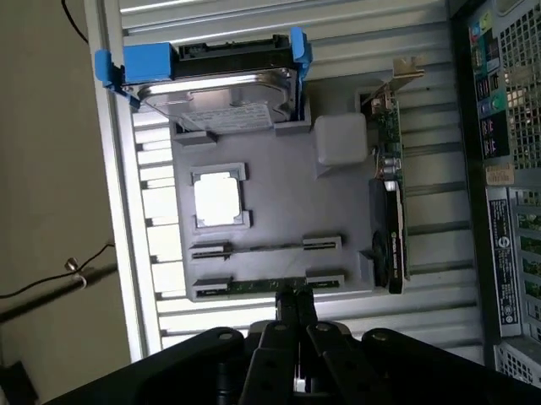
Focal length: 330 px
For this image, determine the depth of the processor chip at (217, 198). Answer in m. Approximately 0.318 m.
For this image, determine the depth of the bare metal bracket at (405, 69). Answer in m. Approximately 0.202 m.
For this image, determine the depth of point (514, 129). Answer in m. Approximately 0.260 m.
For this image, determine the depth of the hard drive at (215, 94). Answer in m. Approximately 0.197 m.
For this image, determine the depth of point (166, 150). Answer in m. Approximately 0.344 m.
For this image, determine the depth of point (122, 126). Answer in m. Approximately 0.349 m.
